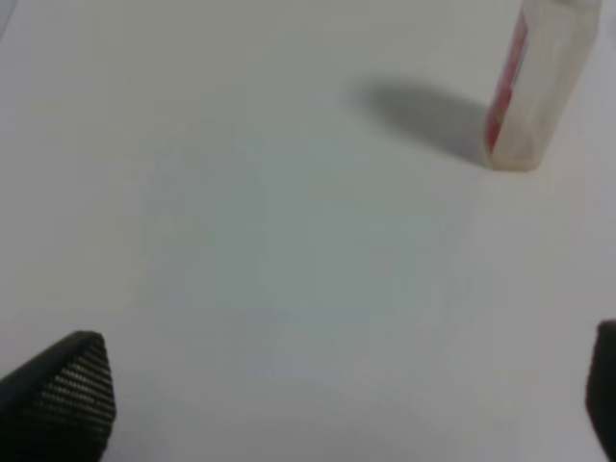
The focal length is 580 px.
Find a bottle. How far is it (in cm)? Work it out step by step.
Pixel: (554, 34)
Edges: (503, 70), (571, 92)
Apparent size = √((571 - 503)² + (92 - 70)²) = 71 px
Physical size ≈ 4.6 cm
Depth = focal length × physical size / apparent size = 580 × 4.6 / 71 = 37.6 cm
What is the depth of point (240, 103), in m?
0.500
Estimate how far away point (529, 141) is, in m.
0.429
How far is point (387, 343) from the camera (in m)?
0.362
